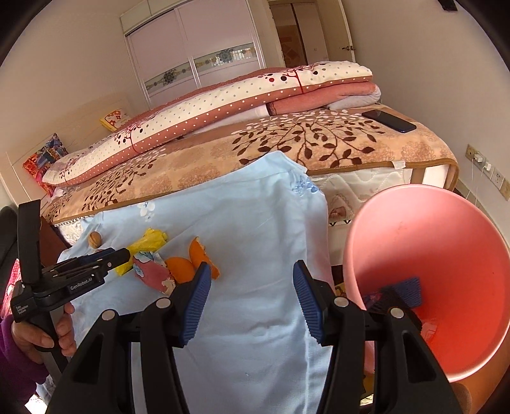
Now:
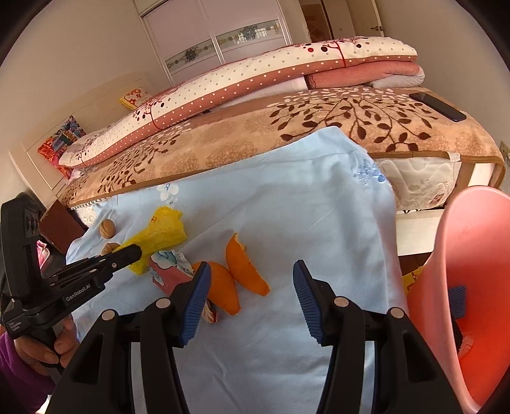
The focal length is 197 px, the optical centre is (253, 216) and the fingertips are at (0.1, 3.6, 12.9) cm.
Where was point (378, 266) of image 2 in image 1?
[300, 254]
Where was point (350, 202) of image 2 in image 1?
[284, 209]
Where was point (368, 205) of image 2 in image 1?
[300, 210]
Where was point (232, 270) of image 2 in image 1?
[194, 262]
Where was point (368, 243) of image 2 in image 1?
[294, 238]
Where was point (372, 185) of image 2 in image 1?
[306, 196]
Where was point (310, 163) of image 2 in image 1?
[258, 182]
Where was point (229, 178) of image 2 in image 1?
[195, 196]
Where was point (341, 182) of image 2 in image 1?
[279, 195]
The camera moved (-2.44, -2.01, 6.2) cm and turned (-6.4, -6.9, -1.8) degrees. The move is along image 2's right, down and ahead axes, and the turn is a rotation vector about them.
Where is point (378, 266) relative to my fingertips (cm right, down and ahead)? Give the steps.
Same point in image 1: (300, 254)
Lens distortion: too large to triangulate
Estimated depth ~ 12.2 cm
Right of the camera ~ 9.4 cm
Down from the camera ~ 3.7 cm
From the fingertips = (right, down, depth) - fingertips = (9.4, 3.7, 12.2) - (0.1, 3.6, 12.9) = (9.3, 0.1, -0.7) cm
Is that point where the fingertips would close? no
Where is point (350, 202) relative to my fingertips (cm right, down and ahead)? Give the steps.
Same point in image 1: (284, 209)
Lens distortion: too large to triangulate
Estimated depth ~ 17.6 cm
Right of the camera ~ 9.5 cm
Down from the camera ~ -1.4 cm
From the fingertips = (right, down, depth) - fingertips = (9.5, -1.4, 17.6) - (0.1, 3.6, 12.9) = (9.4, -5.0, 4.7) cm
Is that point where the fingertips would close? no
